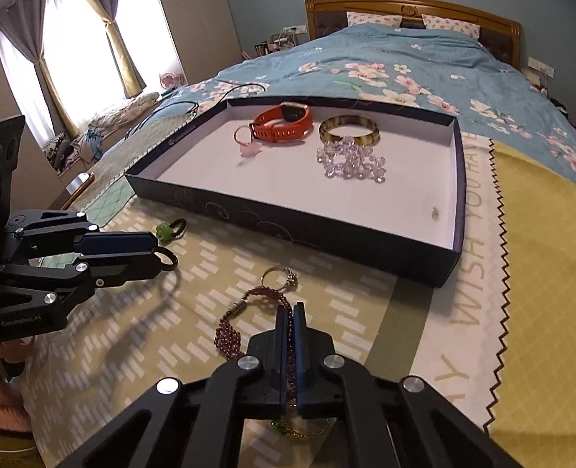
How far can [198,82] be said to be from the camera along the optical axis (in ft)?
6.995

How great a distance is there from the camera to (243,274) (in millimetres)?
156

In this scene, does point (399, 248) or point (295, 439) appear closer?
point (295, 439)

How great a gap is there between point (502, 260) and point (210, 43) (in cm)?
290.1

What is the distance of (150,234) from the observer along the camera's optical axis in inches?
6.19

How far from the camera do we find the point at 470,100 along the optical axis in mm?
551

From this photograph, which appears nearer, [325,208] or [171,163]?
[325,208]

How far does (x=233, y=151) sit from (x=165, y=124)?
255 mm

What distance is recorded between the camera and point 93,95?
63.00 inches

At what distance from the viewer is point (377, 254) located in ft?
0.428

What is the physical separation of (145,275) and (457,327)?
0.180m

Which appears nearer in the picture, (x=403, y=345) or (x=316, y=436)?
(x=316, y=436)

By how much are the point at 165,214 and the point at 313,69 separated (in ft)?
2.258

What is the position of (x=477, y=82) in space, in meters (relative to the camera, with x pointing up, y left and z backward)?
(0.613, -0.743, -0.669)

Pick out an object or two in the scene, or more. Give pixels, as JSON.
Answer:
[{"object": "purple beaded bracelet", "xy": [230, 339]}]

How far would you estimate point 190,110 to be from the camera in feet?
2.366

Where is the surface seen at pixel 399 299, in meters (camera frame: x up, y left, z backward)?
(-0.035, -0.060, -0.126)

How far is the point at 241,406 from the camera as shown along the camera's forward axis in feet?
0.204
